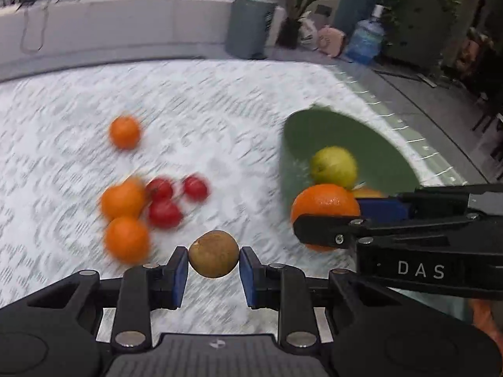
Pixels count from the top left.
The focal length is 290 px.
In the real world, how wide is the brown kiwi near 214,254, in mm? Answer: Around 26 mm.
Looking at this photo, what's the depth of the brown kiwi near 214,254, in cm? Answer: Around 14.3 cm.
